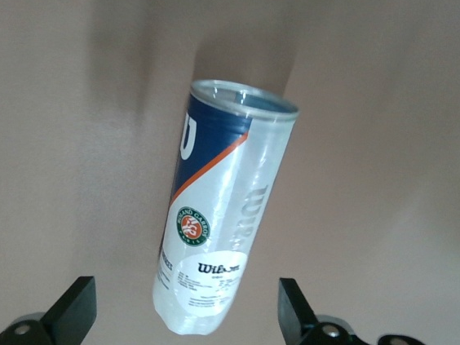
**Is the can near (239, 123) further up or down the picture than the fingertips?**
up

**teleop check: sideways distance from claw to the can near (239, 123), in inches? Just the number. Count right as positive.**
+1.2

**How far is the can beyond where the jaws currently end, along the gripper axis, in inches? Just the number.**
1.2

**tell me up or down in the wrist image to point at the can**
up

